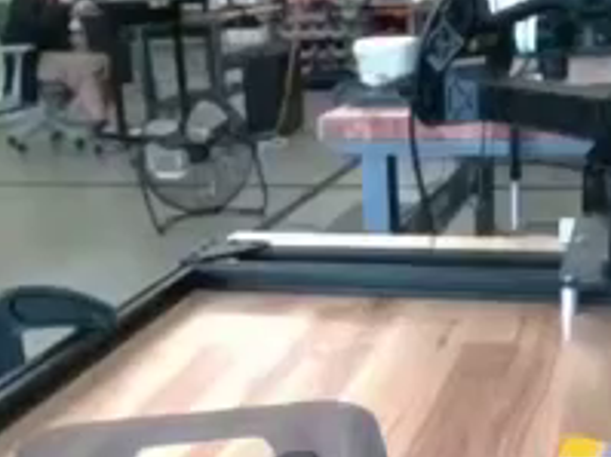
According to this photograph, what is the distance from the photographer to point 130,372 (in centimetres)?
66.9

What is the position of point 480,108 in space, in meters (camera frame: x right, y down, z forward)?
(0.152, -0.102, 0.868)

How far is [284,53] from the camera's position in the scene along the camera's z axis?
534.4 centimetres

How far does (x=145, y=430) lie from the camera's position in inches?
15.59

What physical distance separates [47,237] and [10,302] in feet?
12.505

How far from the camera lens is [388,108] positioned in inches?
71.37

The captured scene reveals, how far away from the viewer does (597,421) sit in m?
0.537

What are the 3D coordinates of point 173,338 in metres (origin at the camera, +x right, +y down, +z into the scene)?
(-0.095, 0.082, 0.731)

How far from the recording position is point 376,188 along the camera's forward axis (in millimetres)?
1801

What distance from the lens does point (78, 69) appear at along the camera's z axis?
5.536 m

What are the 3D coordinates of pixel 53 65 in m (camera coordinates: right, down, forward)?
(-1.343, -0.860, 5.571)

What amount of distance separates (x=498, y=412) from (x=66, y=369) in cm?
28.9

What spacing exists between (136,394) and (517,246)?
0.369 metres

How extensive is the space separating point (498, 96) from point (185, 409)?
0.397 metres

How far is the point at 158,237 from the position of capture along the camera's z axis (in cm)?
425.4

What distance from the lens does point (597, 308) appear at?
2.369ft
